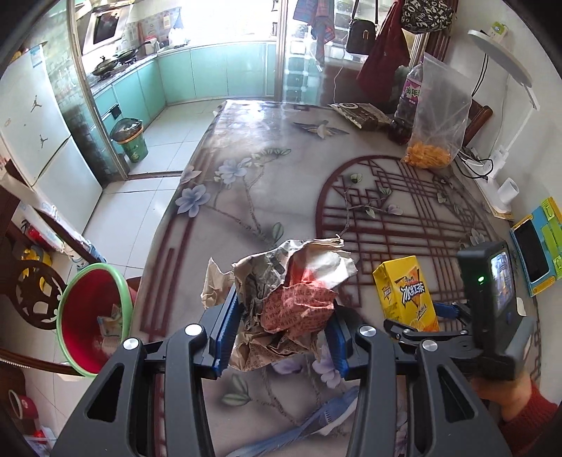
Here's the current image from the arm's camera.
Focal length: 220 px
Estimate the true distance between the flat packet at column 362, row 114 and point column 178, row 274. About 54.0 cm.
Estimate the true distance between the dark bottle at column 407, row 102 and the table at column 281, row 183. About 36.5 cm.
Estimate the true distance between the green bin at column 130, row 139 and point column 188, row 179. About 157.6 cm.
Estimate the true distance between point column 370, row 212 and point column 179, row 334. About 32.9 cm.
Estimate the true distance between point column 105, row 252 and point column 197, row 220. About 125.7 cm.
